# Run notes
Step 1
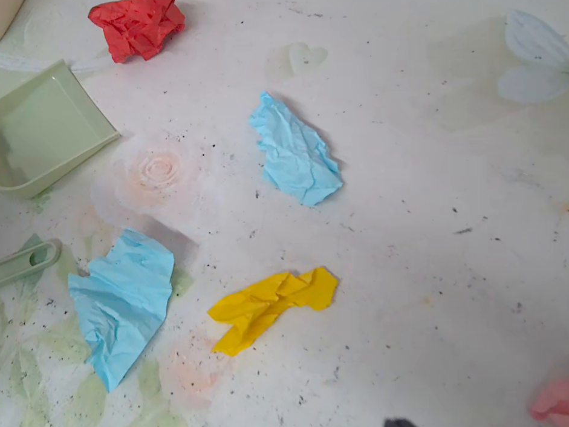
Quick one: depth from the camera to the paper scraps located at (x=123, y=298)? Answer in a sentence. The paper scraps located at (x=123, y=298) appear at a camera distance of 271 mm.
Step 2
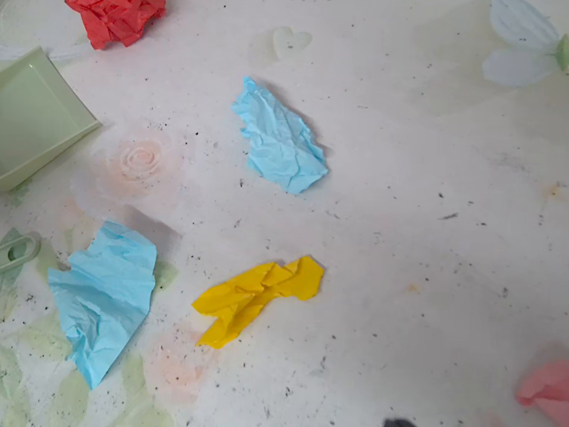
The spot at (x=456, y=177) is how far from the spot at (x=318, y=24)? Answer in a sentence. The direct distance between the spot at (x=318, y=24) and the spot at (x=456, y=177) works out to 164 mm.
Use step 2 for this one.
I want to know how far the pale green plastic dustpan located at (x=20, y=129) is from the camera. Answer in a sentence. The camera sees the pale green plastic dustpan located at (x=20, y=129) at a depth of 329 mm.
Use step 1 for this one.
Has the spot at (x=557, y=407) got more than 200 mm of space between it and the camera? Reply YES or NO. YES
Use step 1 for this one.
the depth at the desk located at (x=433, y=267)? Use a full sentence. The distance from the camera to the desk located at (x=433, y=267) comes out to 284 mm.
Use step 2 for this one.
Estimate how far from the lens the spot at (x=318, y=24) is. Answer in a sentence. From the lens, the spot at (x=318, y=24) is about 361 mm away.
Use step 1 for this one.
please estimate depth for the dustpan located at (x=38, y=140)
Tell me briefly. The depth of the dustpan located at (x=38, y=140) is 345 mm.
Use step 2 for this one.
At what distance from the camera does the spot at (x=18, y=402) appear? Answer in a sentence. Measured from the camera, the spot at (x=18, y=402) is 239 mm away.
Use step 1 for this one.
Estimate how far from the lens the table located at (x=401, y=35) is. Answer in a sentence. Looking through the camera, the table located at (x=401, y=35) is about 369 mm away.
